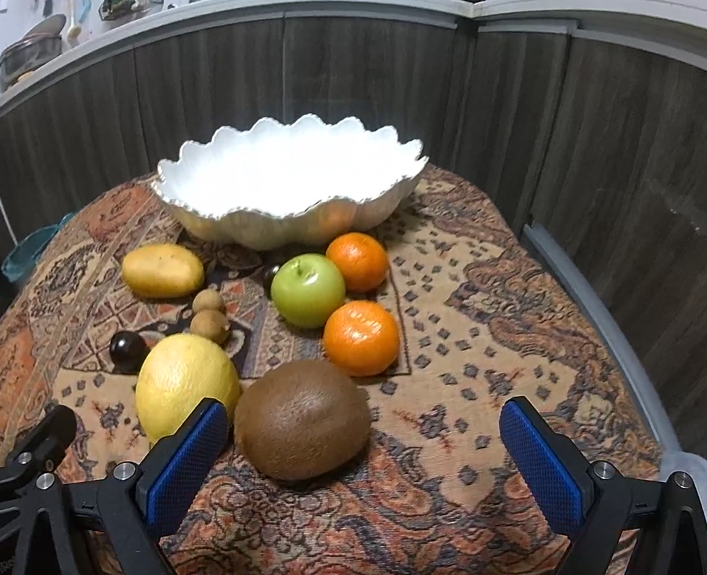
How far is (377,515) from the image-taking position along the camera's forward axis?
0.129 m

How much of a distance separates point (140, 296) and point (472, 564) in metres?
0.296

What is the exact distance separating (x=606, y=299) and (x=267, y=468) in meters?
0.397

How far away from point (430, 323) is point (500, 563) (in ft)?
0.535

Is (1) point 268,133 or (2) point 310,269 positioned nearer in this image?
(2) point 310,269

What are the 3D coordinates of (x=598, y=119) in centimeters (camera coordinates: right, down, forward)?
(30.2, -21.6, 29.0)

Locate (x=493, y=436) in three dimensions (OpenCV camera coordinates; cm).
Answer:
(7.8, 8.2, 16.0)

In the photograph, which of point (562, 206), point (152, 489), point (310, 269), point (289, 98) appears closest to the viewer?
point (152, 489)

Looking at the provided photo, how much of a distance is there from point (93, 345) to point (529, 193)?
0.595 meters

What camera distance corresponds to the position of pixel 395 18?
22.45 inches

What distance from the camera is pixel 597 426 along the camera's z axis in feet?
0.510

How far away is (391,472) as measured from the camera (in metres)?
0.147

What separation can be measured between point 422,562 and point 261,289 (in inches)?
8.49

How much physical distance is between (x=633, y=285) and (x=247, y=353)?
38.5 cm

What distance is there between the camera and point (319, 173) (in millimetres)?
409

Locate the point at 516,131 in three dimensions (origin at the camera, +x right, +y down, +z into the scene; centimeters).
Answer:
(28.3, -28.0, 49.0)

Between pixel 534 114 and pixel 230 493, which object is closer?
pixel 230 493

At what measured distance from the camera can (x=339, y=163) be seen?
416mm

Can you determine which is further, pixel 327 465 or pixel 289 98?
pixel 289 98

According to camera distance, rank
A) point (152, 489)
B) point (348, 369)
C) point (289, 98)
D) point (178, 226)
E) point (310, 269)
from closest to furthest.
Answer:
point (152, 489)
point (348, 369)
point (310, 269)
point (178, 226)
point (289, 98)

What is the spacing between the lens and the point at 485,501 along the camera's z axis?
131mm

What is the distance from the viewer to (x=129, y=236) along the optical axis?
0.309 meters

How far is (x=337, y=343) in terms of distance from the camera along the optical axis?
0.182 m
